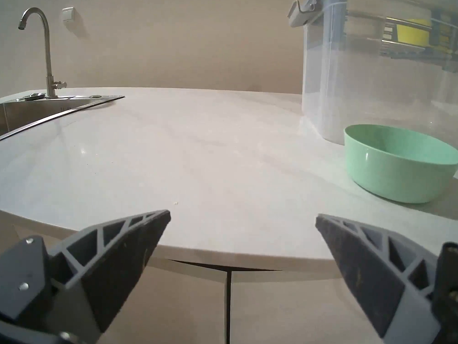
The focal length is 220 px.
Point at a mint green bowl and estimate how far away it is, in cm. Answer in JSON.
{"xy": [401, 165], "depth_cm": 16.4}
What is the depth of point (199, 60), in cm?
111.2
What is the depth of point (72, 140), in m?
0.30
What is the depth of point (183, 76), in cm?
114.4
